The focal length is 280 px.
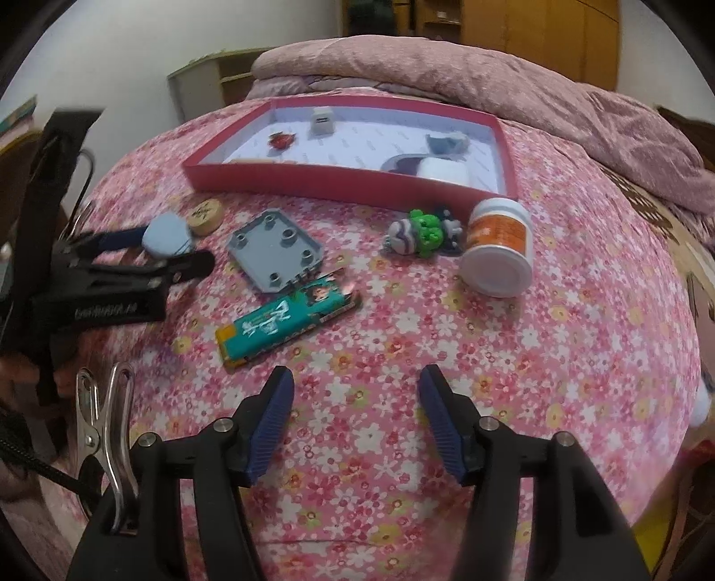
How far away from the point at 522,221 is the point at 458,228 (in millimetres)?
42

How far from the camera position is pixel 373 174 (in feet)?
0.52

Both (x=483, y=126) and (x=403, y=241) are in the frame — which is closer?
(x=403, y=241)

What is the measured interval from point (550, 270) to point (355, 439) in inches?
6.14

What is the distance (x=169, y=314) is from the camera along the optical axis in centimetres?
14.6

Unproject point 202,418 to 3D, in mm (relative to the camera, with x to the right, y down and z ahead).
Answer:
(-78, 59, 113)

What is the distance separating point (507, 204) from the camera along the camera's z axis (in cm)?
12.9

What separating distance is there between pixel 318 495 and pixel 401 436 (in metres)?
0.04

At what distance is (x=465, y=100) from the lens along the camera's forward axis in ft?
1.73

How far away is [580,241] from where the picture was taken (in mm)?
148

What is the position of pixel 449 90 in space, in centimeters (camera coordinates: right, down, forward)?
(23.4, -53.7, 52.5)

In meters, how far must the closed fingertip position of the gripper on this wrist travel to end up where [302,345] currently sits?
0.03

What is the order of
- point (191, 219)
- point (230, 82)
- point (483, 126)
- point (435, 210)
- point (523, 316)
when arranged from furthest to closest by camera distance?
point (230, 82) > point (483, 126) > point (191, 219) > point (435, 210) > point (523, 316)

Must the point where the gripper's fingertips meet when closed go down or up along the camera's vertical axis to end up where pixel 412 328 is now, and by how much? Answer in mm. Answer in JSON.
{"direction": "up", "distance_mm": 22}

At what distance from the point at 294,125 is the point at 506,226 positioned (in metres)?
0.28

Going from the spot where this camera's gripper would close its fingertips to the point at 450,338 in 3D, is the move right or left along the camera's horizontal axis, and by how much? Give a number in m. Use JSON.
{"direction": "right", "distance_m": 0.045}

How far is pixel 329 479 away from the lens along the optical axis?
0.10 m

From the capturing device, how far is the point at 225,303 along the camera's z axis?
15.1 centimetres

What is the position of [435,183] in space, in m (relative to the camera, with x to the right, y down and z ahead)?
(0.046, -0.070, 0.150)

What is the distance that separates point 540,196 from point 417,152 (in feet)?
0.40

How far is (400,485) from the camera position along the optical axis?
9.7cm

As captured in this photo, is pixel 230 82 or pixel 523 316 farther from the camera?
pixel 230 82

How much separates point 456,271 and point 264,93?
0.95 meters

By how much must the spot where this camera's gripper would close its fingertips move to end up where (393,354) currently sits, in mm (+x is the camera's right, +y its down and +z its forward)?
(16, -11, 1)

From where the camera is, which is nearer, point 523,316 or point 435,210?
point 523,316

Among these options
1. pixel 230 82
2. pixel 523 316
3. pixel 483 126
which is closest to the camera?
pixel 523 316

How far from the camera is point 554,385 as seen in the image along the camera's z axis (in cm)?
11.0
